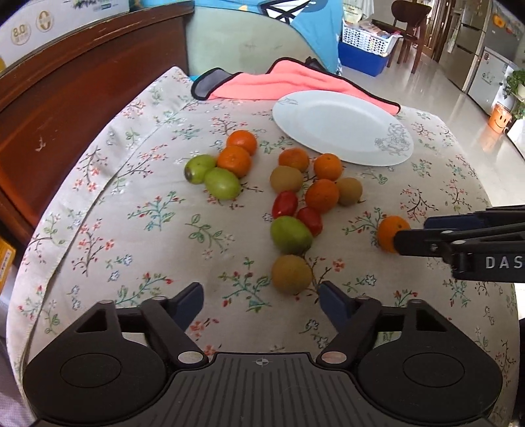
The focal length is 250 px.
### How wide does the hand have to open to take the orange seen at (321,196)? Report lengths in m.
roughly 0.028 m

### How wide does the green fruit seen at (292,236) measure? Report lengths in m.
roughly 0.034 m

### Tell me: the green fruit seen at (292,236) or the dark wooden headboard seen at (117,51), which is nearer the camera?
the green fruit

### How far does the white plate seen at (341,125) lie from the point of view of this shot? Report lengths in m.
roughly 0.316 m

